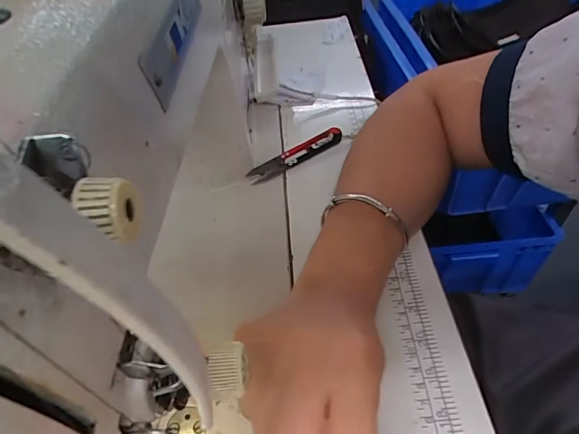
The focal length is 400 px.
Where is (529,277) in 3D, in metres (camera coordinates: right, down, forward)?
(0.548, 0.138, 0.924)

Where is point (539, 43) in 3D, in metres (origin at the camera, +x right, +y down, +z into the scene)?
(0.177, -0.123, 0.286)

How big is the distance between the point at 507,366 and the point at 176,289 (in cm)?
33.8

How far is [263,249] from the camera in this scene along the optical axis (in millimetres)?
355

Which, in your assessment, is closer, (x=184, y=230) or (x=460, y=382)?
(x=460, y=382)

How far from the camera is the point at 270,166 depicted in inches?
16.11

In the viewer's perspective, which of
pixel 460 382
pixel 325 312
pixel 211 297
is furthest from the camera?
pixel 211 297

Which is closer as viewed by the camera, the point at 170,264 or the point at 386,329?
the point at 386,329

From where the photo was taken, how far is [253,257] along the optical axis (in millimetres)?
350

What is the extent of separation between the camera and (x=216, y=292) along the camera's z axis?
0.33 metres

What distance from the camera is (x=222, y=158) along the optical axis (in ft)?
1.25

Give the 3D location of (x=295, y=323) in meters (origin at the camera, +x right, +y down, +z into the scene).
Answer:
(0.003, 0.053, 0.200)

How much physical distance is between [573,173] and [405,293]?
5.45 inches

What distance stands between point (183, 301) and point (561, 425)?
0.35 meters

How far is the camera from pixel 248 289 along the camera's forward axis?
12.93 inches

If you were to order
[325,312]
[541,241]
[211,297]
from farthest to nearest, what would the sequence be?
[541,241] > [211,297] > [325,312]

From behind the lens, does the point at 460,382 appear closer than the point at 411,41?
Yes

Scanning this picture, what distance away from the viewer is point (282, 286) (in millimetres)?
323

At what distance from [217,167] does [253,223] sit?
6.3 cm

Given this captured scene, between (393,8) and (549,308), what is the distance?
77.4 cm

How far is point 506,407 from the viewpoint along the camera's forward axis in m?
0.39

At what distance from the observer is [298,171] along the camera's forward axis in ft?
1.35

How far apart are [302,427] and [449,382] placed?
13.7cm
